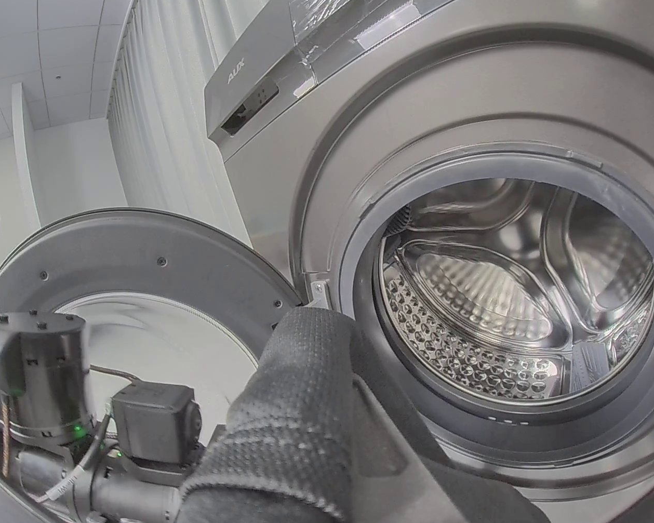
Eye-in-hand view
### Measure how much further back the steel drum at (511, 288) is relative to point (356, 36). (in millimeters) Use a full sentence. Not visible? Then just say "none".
Behind point (356, 36), at a greater camera distance, sits the steel drum at (511, 288), by 279mm.

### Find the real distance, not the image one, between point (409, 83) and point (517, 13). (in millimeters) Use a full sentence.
The real-world distance between point (409, 83) and point (517, 13) is approximately 85mm.

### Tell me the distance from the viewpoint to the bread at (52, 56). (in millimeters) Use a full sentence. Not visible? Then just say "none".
none

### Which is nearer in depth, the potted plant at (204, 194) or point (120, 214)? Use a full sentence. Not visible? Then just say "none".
none

